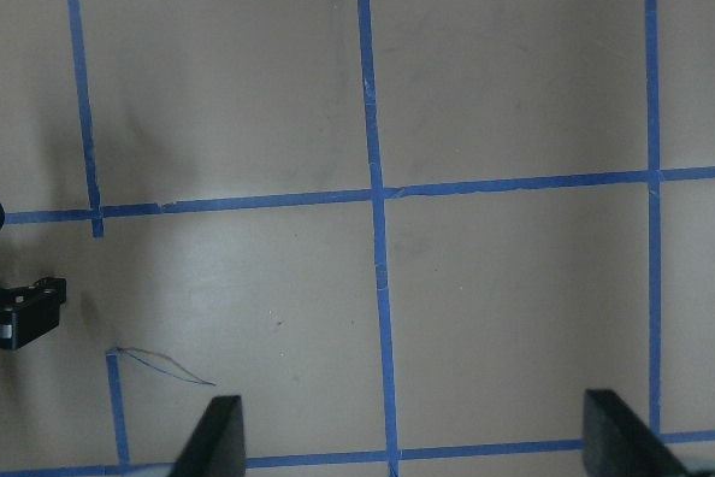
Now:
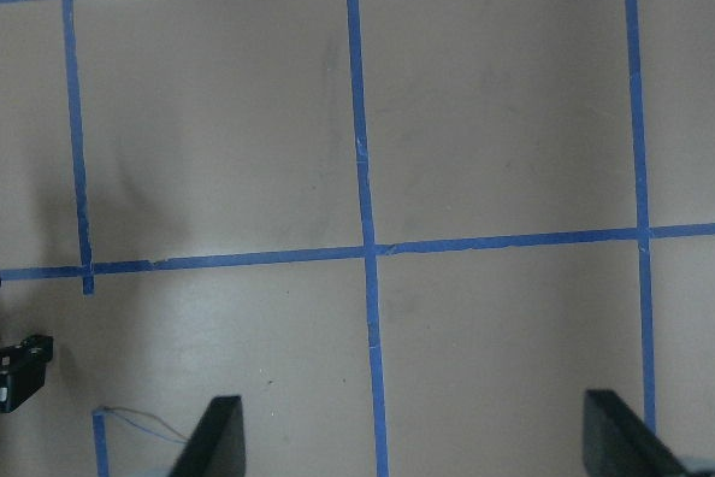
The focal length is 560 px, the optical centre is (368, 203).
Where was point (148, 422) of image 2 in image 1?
[160, 362]
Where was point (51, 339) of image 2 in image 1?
[63, 281]
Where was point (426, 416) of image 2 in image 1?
[433, 356]
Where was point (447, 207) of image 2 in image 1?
[455, 150]
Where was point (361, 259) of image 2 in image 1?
[369, 202]
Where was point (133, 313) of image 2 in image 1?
[142, 256]
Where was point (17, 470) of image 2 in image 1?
[33, 408]
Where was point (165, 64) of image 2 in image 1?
[168, 3]
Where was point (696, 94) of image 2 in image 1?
[712, 33]
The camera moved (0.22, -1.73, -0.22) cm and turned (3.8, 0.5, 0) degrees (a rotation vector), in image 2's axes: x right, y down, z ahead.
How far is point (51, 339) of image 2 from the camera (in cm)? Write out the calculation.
Same point in image 1: (63, 281)
Lens distortion: small
Without the rotation = (63, 281) rotated by (-3.8, -0.5, 0) degrees = (53, 320)
Shift in y = 320 − 339 = -19 px
Pixels from centre = 320 − 203 = 117 px
Depth = (focal length × move down − pixels from centre × move ahead) / shift = (560 × (-1.73) − 117 × (-0.22)) / (-19) = (-968.8 − (-25.74)) / (-19) = -943.06 / (-19) = 49.6 cm
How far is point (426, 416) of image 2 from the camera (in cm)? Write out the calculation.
Same point in image 1: (433, 356)
Lens distortion: small
Without the rotation = (433, 356) rotated by (-3.8, -0.5, 0) degrees = (429, 397)
Shift in y = 397 − 416 = -19 px
Pixels from centre = 397 − 203 = 194 px
Depth = (focal length × move down − pixels from centre × move ahead) / shift = (560 × (-1.73) − 194 × (-0.22)) / (-19) = (-968.8 − (-42.68)) / (-19) = -926.12 / (-19) = 48.7 cm
